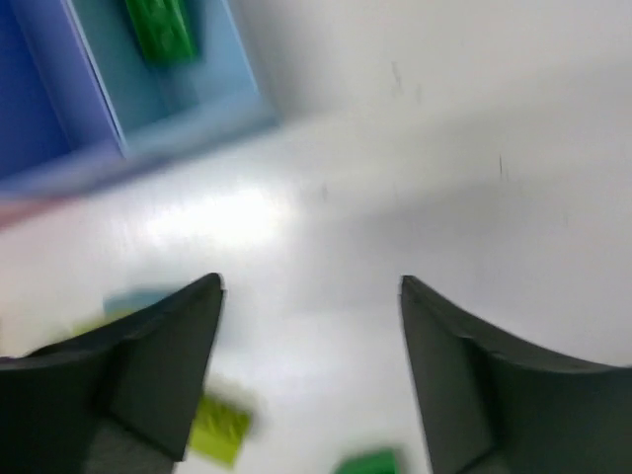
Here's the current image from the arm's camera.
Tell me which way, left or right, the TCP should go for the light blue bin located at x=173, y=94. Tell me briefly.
Looks like left.
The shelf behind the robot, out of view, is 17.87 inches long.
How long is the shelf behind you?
The shelf behind me is 17.87 inches long.
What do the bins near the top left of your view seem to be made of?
Plastic, by the look of it.
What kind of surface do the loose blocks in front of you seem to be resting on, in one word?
Table
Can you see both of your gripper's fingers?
Yes, both are visible.
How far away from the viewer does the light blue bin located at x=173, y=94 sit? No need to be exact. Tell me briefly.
I'd say 0.25 m.
